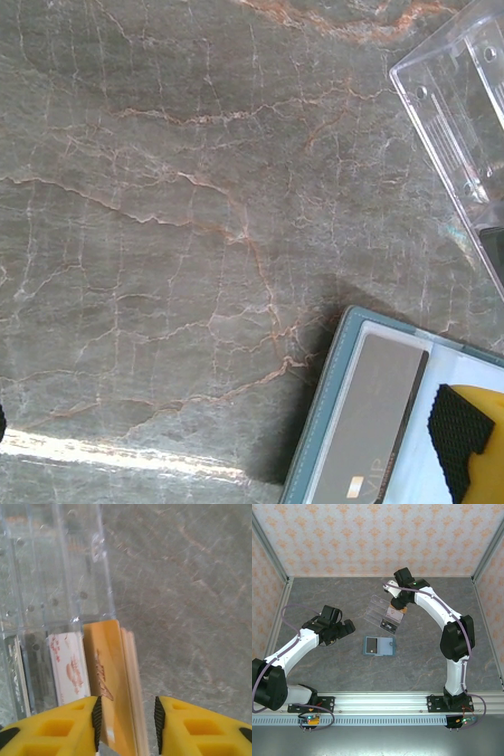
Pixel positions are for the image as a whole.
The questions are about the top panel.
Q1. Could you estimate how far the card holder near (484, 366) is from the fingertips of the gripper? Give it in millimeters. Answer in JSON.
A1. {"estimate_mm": 225}

